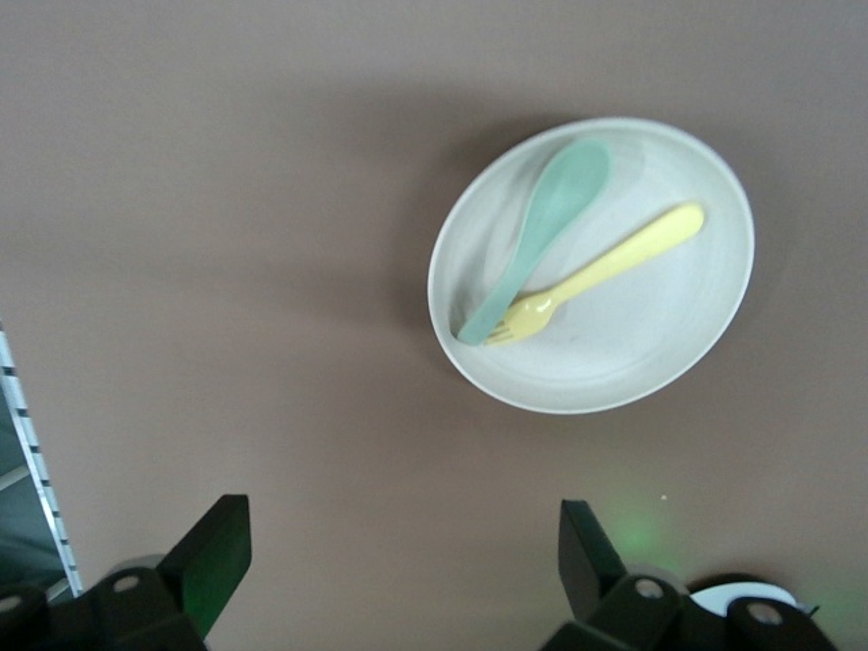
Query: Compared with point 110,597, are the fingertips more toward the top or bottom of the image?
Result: top
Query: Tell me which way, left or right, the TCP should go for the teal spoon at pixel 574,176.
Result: right
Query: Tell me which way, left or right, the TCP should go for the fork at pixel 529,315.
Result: right
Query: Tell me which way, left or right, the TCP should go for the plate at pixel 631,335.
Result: right
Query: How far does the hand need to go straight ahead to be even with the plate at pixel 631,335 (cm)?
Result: about 21.4 cm
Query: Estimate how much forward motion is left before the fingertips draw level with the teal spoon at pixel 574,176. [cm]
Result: about 14.9 cm
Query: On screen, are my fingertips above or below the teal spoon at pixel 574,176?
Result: below
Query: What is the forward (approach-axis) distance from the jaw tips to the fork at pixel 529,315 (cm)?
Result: about 19.3 cm
